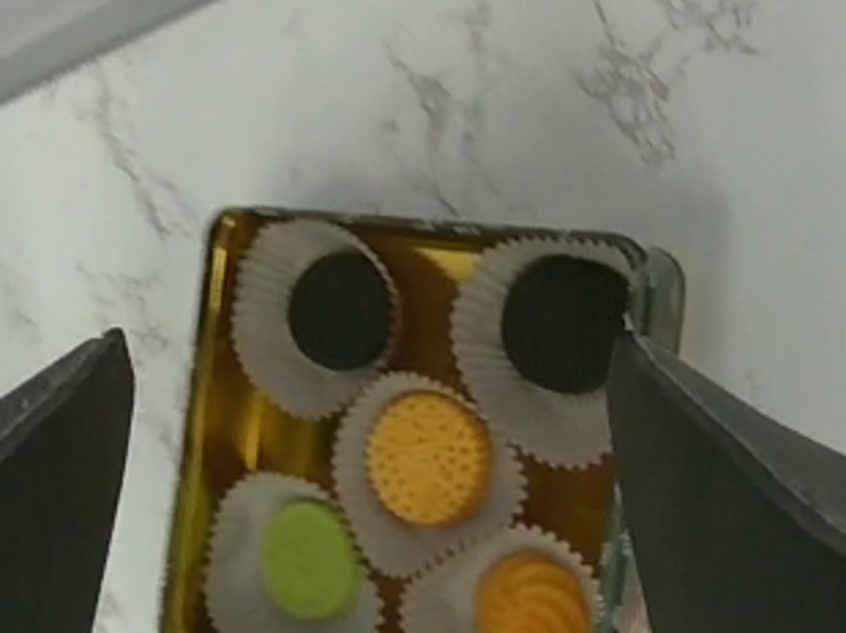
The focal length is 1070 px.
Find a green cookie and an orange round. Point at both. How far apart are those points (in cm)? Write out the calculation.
Green cookie: at (309, 555), depth ~ 41.2 cm
Orange round: at (429, 459), depth ~ 38.7 cm
Gap in the image plane ~ 6.2 cm
Depth gap = 41.2 - 38.7 = 2.5 cm
Distance = sqrt(gap in the image plane**2 + depth gap**2) = sqrt(6.2**2 + 2.5**2) = 6.7 cm
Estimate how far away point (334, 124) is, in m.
0.449
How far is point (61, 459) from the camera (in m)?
0.115
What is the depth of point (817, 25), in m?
0.354
